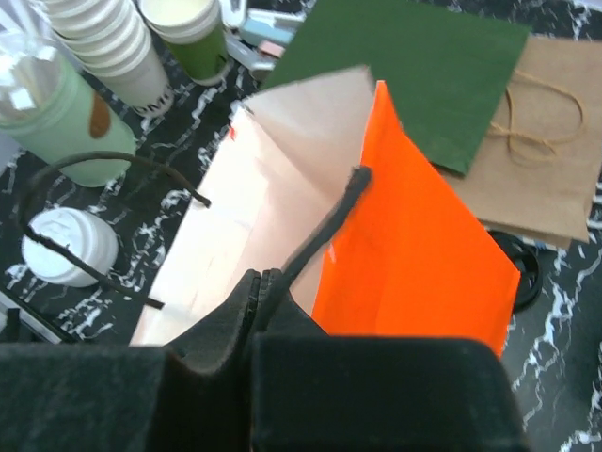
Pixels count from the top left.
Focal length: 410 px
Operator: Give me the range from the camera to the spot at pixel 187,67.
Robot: 529 mm
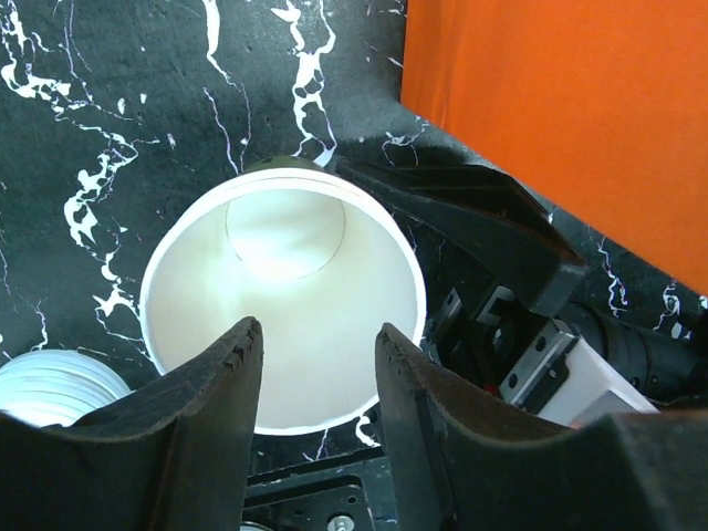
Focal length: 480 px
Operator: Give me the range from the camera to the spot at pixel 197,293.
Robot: 183 mm
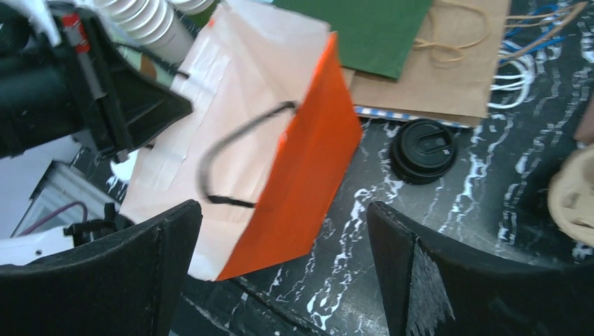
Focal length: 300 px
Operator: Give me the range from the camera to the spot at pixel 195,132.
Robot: 297 mm
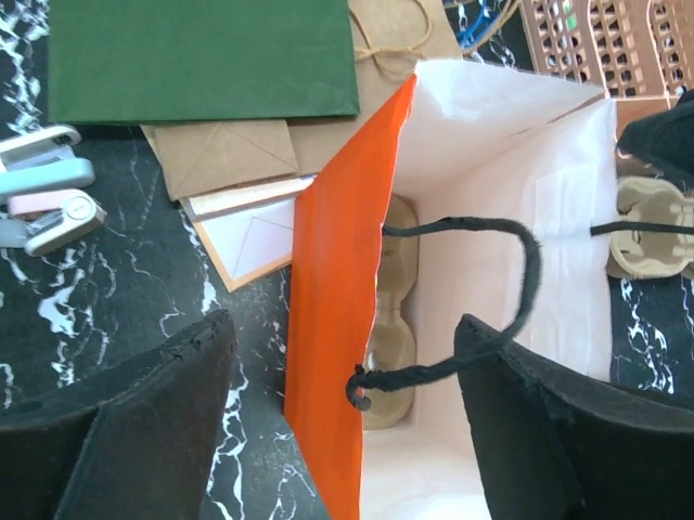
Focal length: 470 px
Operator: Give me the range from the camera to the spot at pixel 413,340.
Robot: 427 mm
